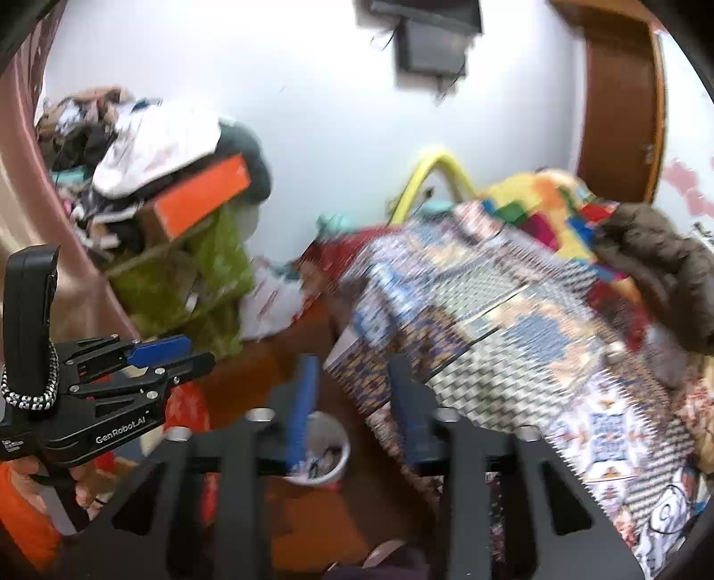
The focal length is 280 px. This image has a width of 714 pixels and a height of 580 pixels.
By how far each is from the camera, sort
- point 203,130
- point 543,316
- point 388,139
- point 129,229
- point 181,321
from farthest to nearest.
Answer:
point 388,139 → point 181,321 → point 203,130 → point 129,229 → point 543,316

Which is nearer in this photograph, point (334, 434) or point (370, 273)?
point (370, 273)

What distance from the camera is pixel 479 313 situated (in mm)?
472

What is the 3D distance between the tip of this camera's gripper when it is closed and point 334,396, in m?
0.799

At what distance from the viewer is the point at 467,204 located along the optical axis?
832 millimetres

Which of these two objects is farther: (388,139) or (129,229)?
(388,139)

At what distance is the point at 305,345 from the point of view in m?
1.041

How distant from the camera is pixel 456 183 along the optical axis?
1483 millimetres

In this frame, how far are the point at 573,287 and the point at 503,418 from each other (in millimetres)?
439

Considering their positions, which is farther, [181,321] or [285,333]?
[285,333]

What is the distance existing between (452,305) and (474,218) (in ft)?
1.520

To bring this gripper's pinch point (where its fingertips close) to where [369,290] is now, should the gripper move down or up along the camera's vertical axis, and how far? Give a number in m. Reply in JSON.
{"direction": "up", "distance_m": 0.045}

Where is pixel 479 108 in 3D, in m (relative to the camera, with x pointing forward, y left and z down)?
(1.212, -0.766, -1.096)

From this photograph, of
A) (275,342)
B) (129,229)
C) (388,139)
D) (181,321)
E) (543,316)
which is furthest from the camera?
(388,139)

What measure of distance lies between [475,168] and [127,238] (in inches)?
69.79

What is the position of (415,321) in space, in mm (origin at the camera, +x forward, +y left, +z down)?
(472, -117, 46)

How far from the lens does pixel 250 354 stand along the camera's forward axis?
3.348ft

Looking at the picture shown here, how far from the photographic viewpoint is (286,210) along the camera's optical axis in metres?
1.180

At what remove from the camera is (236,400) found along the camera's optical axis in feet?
2.844

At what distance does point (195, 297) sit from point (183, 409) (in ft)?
1.100

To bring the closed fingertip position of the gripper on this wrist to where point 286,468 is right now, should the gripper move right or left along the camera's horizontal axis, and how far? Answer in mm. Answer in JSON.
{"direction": "left", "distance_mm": 20}

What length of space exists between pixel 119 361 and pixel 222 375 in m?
0.903

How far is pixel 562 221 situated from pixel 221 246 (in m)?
1.010

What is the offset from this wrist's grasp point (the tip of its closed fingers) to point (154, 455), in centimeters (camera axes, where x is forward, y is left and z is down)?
(-7.2, 6.0, 1.2)

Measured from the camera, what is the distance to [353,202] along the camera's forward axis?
1296 millimetres

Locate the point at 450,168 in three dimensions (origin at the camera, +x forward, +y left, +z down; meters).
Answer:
(1.363, -0.573, -0.711)

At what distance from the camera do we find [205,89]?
0.714m
